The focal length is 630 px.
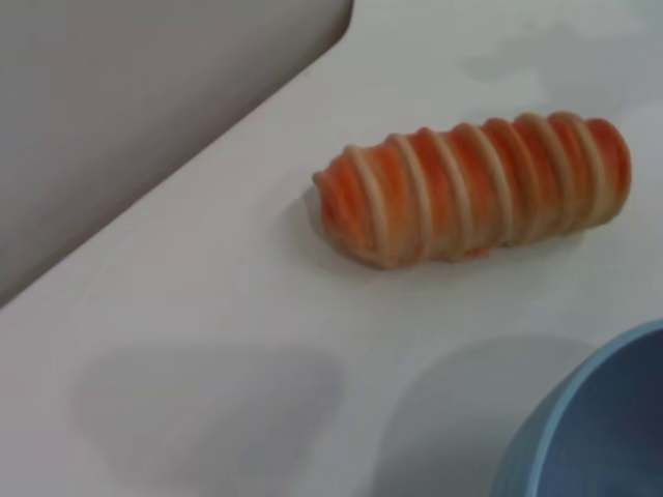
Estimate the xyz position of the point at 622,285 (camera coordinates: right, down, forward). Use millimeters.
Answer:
(135, 15, 289)

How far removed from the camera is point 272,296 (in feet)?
0.922

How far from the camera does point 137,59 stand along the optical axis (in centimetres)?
28.8

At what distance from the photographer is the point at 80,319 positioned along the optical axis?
274 mm

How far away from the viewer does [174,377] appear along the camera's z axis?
0.855ft

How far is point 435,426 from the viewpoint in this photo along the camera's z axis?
0.829 ft

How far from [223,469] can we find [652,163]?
25.8cm

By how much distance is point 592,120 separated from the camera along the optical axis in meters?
0.297

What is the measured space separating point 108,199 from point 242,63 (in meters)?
0.104

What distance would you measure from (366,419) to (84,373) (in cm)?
11.7

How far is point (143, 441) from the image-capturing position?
9.72 inches

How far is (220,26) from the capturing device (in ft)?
1.047

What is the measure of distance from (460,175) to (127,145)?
0.164 m

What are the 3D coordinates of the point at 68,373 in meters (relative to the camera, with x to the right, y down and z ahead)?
(-0.105, 0.050, 0.261)

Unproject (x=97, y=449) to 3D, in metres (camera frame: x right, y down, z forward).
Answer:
(-0.087, 0.077, 0.245)

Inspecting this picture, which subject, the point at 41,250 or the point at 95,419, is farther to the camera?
the point at 41,250

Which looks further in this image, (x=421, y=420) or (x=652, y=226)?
(x=652, y=226)

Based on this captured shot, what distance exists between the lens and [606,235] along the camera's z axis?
30.3 cm

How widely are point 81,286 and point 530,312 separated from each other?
0.654 feet

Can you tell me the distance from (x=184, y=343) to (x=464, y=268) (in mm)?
130

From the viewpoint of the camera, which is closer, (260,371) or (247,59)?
(260,371)
